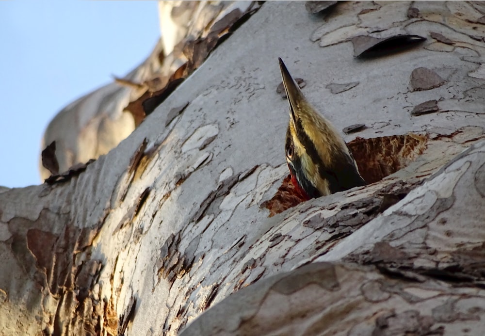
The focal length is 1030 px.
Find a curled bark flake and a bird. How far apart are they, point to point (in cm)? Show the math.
Curled bark flake: at (382, 45), depth ~ 71.0 cm
Bird: at (315, 148), depth ~ 69.1 cm
Difference in the image plane ~ 8.6 cm
Depth difference = 71.0 - 69.1 = 1.9 cm
Straight-line distance = sqrt(difference in the image plane**2 + depth difference**2) = sqrt(8.6**2 + 1.9**2) = 8.8 cm
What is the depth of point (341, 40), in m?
0.731
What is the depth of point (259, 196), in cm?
61.0
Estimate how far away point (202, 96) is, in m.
0.747
